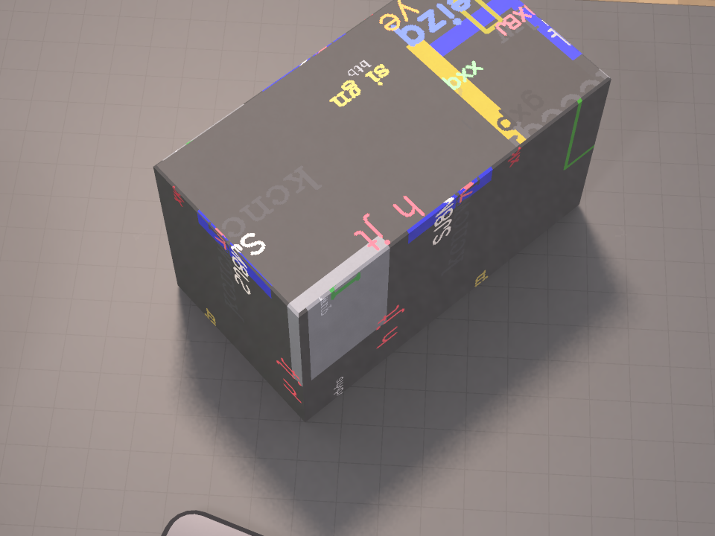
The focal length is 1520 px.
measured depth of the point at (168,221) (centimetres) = 47.1
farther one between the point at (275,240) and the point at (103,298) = point at (103,298)
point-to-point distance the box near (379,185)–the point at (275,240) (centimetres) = 3.5
